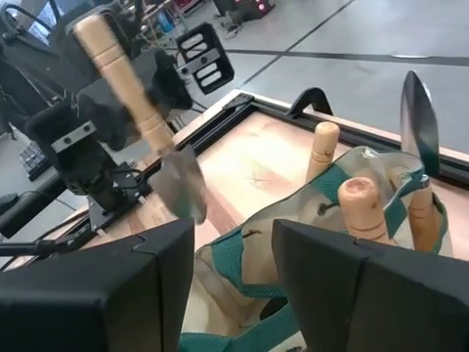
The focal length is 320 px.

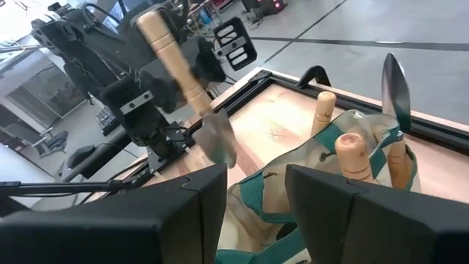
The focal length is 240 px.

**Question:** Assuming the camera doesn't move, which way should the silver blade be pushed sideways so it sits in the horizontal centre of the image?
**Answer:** Left.

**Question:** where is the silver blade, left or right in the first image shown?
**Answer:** Right.

